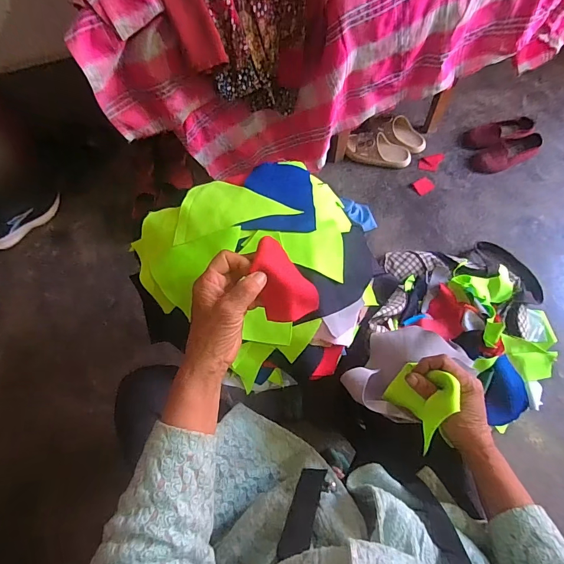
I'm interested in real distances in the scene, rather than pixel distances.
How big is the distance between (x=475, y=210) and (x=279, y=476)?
39.80 inches

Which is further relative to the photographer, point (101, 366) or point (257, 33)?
point (101, 366)

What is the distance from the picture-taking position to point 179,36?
2.144 ft

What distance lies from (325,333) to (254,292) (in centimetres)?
18.5

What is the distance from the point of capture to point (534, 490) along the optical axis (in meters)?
0.832

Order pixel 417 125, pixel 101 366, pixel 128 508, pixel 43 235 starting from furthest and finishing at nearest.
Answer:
pixel 417 125 → pixel 43 235 → pixel 101 366 → pixel 128 508

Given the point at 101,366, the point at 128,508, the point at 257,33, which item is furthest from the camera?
the point at 101,366

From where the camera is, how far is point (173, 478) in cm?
31.7

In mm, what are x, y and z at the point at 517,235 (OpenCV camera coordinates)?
(715, -141, 1091)

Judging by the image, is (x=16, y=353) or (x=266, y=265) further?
(x=16, y=353)

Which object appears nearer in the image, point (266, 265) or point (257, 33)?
point (266, 265)

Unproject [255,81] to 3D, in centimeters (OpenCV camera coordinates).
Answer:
(-5.6, -41.7, 74.7)

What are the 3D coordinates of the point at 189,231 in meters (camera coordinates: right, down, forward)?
(-0.136, -0.074, 0.526)

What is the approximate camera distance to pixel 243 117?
0.850 m

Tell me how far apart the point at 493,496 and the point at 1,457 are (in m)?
1.026

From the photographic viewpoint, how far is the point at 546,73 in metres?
1.324

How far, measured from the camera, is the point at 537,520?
362 millimetres

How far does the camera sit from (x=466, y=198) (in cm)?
113.5

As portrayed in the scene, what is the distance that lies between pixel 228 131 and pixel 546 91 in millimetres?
1240

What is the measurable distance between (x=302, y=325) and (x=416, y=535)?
0.259 m

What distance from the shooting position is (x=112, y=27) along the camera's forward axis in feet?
2.055

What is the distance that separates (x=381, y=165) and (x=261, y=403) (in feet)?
2.726

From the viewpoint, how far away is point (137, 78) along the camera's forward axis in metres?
0.696
